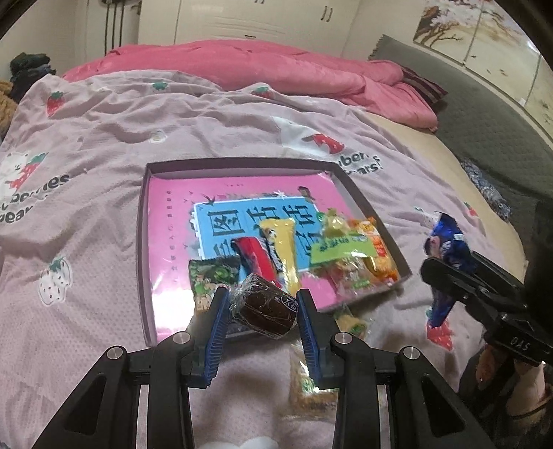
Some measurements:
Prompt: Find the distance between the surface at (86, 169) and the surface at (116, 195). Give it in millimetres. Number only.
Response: 89

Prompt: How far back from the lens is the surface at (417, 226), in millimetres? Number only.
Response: 363

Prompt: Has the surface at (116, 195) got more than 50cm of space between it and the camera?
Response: No

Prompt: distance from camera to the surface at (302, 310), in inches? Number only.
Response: 3.9

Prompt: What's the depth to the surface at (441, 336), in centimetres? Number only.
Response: 22.2

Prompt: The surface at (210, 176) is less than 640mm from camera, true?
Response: Yes

